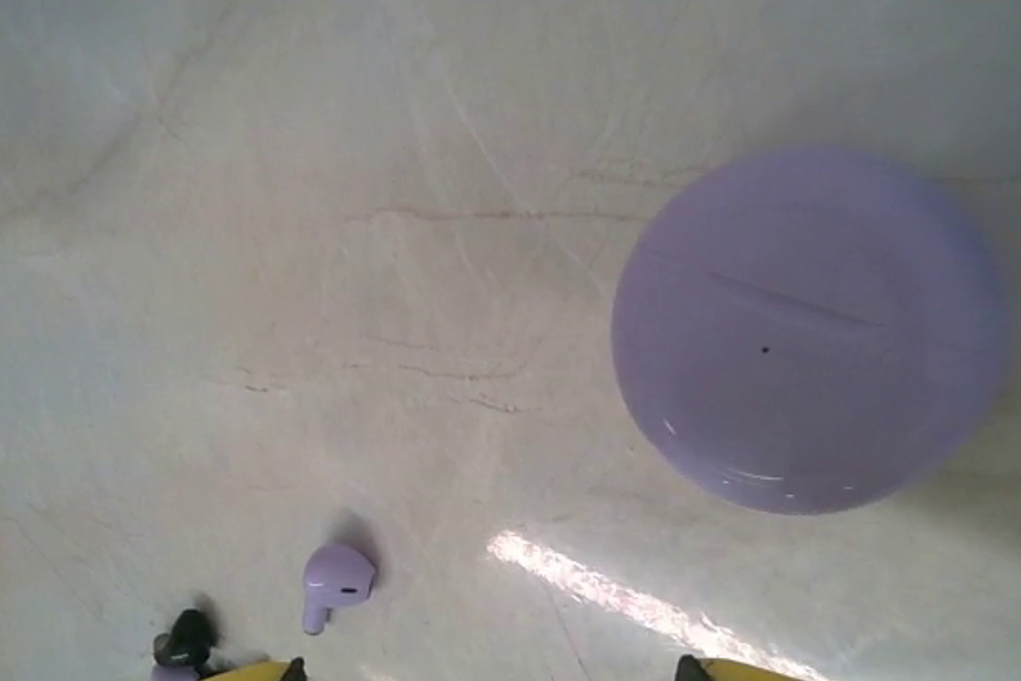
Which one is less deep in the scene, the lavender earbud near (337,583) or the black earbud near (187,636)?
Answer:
The lavender earbud
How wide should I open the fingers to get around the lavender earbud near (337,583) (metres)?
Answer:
0.019 m
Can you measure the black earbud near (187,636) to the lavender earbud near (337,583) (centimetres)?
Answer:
7.6 cm
